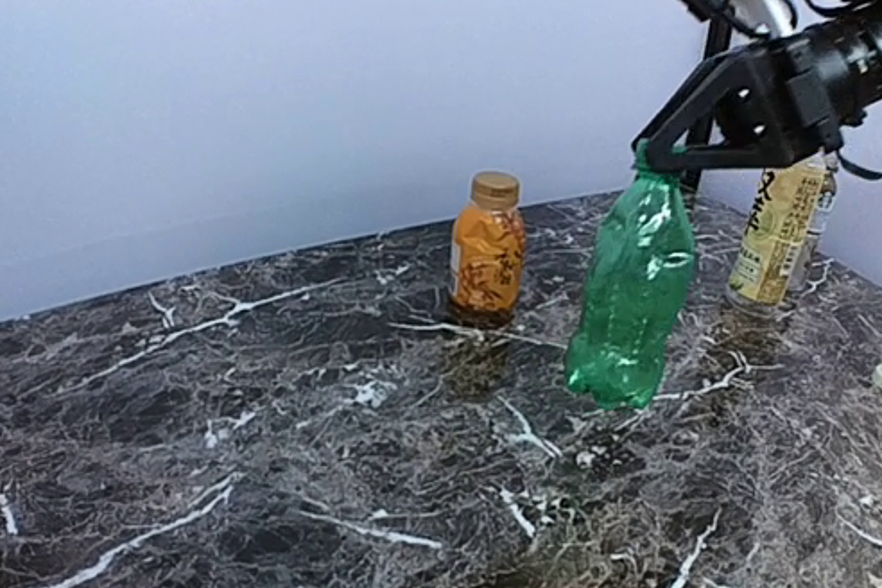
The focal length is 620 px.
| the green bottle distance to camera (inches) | 13.1 |
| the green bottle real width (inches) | 2.4 |
